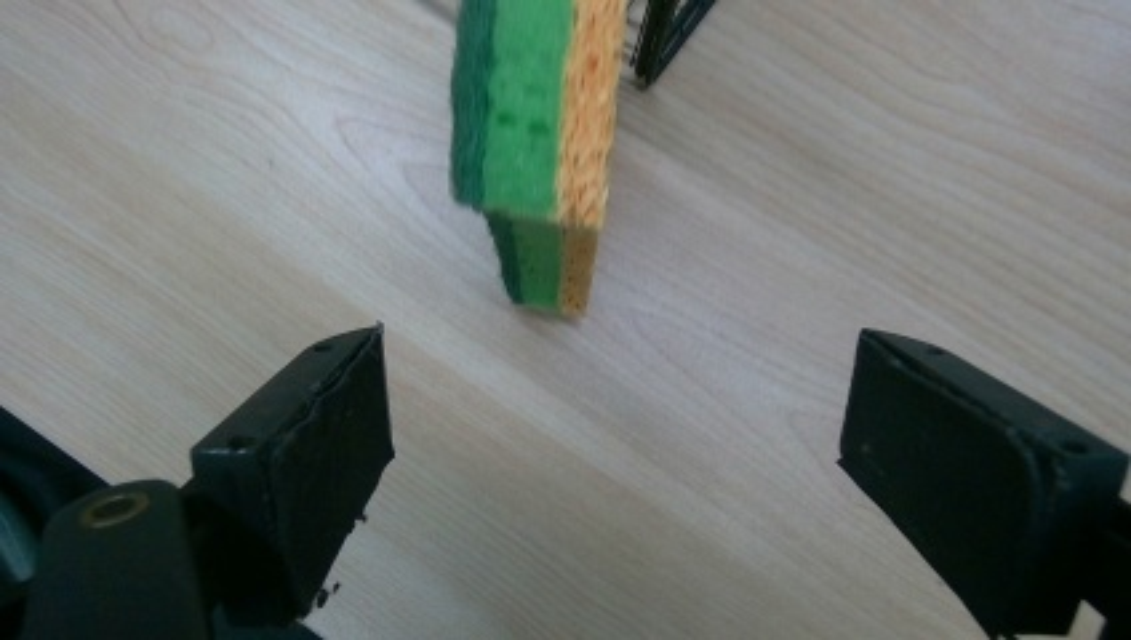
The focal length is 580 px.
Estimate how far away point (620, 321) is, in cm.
18.8
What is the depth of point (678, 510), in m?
0.180
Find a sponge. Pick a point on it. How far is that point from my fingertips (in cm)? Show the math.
Where the fingertips would meet: at (610, 353), depth ≈ 11.2 cm
Sponge: at (534, 148), depth ≈ 9.4 cm
Ahead = object depth - fingertip depth = 9.4 - 11.2 = -1.8 cm
Right of the fingertips ≈ -1.4 cm
Down from the fingertips ≈ -3.4 cm
Distance = sqrt(ahead^2 + right^2 + down^2) = sqrt((-1.8)^2 + (-1.4)^2 + (-3.4)^2) = 4.1 cm
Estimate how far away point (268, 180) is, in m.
0.193
